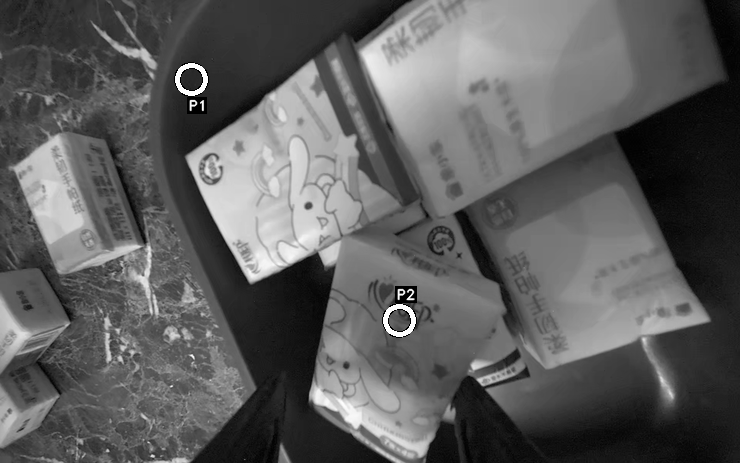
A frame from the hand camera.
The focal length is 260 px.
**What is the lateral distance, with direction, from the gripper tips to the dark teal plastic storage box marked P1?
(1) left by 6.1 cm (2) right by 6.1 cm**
1

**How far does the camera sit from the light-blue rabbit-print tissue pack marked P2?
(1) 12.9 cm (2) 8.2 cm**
2

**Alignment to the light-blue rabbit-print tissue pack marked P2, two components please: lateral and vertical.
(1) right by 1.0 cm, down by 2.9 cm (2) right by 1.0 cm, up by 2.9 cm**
2

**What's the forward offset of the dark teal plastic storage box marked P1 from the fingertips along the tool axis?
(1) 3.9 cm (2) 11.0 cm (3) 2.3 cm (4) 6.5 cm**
1

